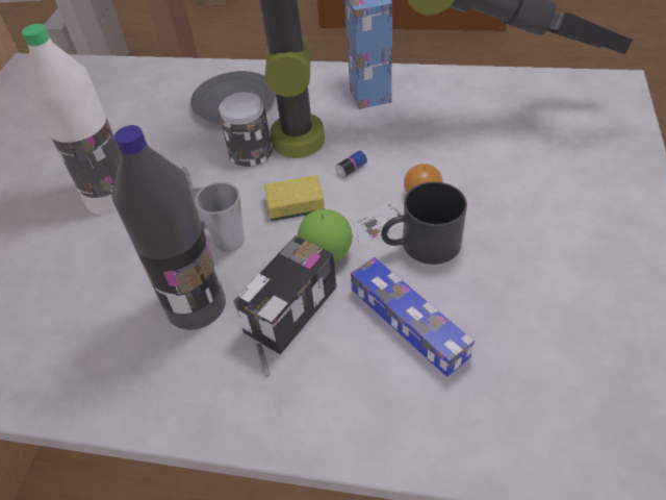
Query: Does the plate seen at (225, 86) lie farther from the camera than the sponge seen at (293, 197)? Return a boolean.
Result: true
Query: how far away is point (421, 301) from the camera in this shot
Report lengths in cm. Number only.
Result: 81.6
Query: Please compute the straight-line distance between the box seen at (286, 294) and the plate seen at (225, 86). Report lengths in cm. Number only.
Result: 60.0
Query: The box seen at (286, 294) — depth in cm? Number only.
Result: 79.2
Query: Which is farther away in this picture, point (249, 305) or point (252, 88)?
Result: point (252, 88)
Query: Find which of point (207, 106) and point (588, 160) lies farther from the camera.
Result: point (207, 106)
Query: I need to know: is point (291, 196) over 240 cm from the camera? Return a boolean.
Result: false
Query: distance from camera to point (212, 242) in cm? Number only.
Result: 96.4
